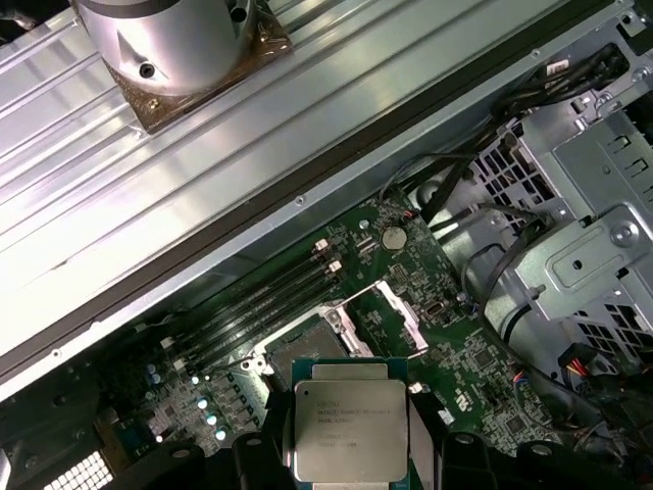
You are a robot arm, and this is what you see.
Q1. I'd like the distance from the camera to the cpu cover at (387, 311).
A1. ~0.336 m

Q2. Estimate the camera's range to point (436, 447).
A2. ~0.110 m

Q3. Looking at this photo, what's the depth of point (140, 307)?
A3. ~0.192 m

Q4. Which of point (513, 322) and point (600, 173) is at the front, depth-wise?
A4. Point (600, 173)

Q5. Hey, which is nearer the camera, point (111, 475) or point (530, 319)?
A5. Point (111, 475)

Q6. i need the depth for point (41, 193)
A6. ~0.372 m

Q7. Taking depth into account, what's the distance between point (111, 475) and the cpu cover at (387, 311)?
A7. ~0.242 m

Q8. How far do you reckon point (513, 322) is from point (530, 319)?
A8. ~0.022 m

